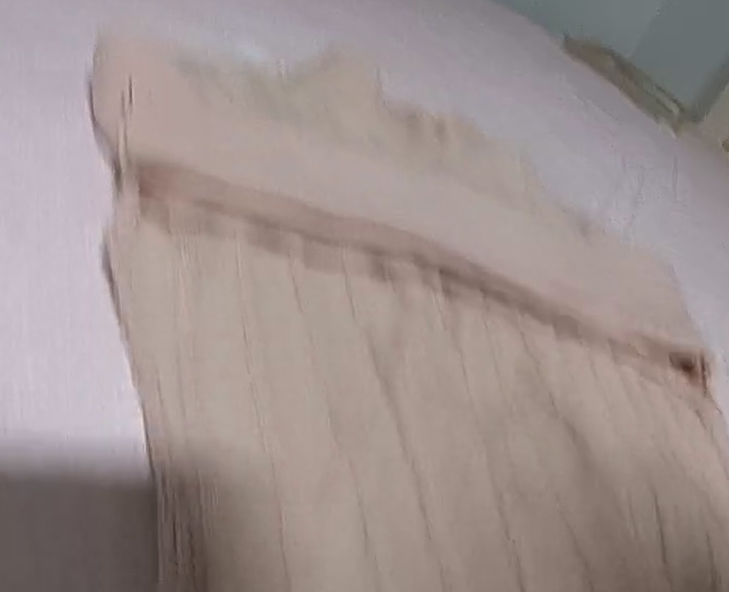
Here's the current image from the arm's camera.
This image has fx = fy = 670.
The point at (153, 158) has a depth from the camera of 11.1 in.
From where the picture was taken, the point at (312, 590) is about 6.4 in away.
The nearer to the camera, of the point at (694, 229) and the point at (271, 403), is the point at (271, 403).
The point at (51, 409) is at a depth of 6.8 in.
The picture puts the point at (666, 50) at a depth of 85.6 in.
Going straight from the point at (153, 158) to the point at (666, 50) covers 95.0 in.
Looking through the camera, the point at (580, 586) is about 8.5 in away.
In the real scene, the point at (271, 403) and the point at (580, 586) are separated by 5.0 in, point to point.
